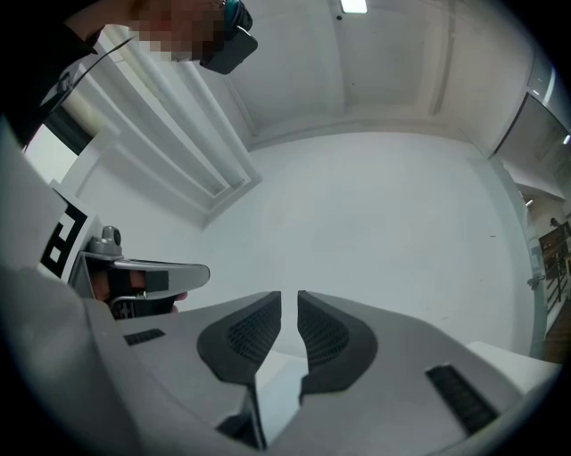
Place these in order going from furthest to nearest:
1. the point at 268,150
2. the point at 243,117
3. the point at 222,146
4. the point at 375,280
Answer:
the point at 243,117, the point at 268,150, the point at 222,146, the point at 375,280

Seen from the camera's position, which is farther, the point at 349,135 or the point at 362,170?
the point at 349,135

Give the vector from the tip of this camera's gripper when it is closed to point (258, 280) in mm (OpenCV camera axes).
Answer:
(-150, 261, 609)

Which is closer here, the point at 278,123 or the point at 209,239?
the point at 209,239

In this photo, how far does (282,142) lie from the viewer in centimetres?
128.3

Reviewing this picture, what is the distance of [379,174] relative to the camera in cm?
72.1

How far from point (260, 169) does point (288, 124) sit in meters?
0.864

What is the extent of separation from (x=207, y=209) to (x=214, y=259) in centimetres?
45.3

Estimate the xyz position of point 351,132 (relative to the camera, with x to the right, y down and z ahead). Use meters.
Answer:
(0.639, -0.907, 1.087)

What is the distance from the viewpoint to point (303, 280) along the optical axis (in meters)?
0.648

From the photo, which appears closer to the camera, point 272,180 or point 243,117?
point 272,180

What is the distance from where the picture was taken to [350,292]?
1.830 feet

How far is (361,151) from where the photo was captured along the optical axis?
2.697 feet

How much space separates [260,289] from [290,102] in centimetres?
188.5

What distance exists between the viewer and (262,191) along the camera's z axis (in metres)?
0.952

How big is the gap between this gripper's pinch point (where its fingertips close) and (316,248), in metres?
0.608

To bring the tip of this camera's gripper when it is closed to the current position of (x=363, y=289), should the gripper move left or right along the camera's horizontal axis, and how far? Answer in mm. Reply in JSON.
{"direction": "right", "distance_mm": 366}

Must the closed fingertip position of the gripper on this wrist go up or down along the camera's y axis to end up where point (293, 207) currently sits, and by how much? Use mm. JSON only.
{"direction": "up", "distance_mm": 158}

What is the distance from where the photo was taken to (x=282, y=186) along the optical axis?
914 millimetres

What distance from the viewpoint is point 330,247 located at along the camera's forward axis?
66.9 cm

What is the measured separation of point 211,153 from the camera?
2.571ft

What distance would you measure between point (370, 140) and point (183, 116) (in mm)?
1261

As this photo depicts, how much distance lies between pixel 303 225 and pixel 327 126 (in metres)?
1.171

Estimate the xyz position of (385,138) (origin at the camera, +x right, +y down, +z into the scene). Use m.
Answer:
(0.773, -0.675, 0.800)

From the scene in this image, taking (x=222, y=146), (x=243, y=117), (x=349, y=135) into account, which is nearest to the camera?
(x=222, y=146)

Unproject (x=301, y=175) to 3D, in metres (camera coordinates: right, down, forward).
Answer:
(0.102, -0.342, 0.900)

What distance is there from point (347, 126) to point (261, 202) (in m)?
1.178
